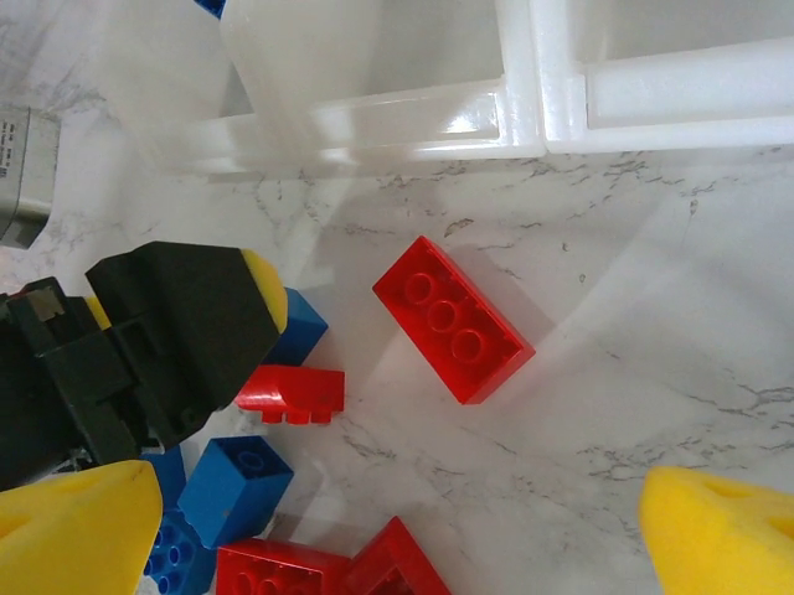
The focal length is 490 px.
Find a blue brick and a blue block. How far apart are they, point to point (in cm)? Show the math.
Blue brick: at (180, 564), depth ≈ 23.8 cm
Blue block: at (238, 482), depth ≈ 21.7 cm
Gap across the image ≈ 6.0 cm
Depth gap = 23.8 − 21.7 = 2.1 cm
Distance = √(gap across the image² + depth gap²) = √(6.0² + 2.1²) = 6.4 cm
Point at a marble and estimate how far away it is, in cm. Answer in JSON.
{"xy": [640, 267], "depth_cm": 17.8}
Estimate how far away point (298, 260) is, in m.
0.27
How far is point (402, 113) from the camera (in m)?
0.19
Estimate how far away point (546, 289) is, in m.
0.20
